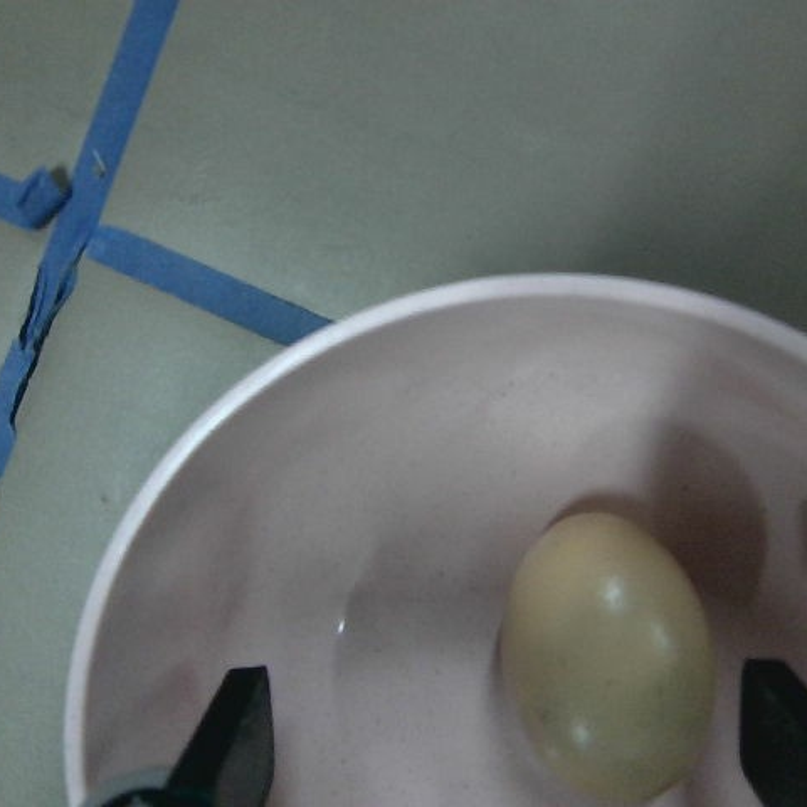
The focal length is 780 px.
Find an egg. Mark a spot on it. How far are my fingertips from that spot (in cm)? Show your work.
Where the fingertips would meet: pixel (500, 685), depth ≈ 16.0 cm
Egg: pixel (606, 643), depth ≈ 14.4 cm
Ahead = object depth − fingertip depth = 14.4 − 16.0 = -1.6 cm
Right of the fingertips ≈ 1.8 cm
Down from the fingertips ≈ -1.4 cm
Total distance = √(ahead² + right² + down²) = √((-1.6)² + 1.8² + (-1.4)²) = 2.8 cm
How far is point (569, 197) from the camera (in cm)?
18.0
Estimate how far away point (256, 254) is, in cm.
18.6
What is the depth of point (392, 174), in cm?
18.2
